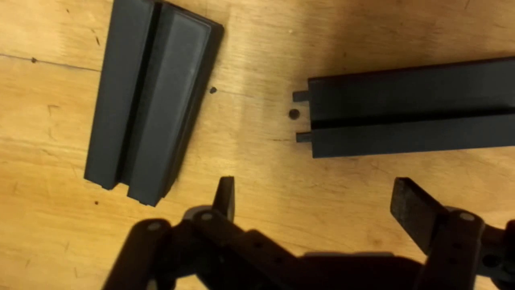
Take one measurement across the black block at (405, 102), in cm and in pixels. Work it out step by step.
Real span ≈ 6.4 cm
Edge pixels: (403, 68), (408, 152)
Span in pixels = √((408 − 403)² + (152 − 68)²) = 84 px
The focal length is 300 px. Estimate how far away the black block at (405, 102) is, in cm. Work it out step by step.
Distance from the camera = focal length × real span / span in pixels = 300 × 6.4 / 84 = 22.9 cm
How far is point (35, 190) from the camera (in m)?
0.314
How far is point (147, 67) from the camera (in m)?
0.204
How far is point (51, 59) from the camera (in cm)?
25.3
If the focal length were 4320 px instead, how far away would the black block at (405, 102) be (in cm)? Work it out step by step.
Distance from the camera = focal length × real span / span in pixels = 4320 × 6.4 / 84 = 329.1 cm
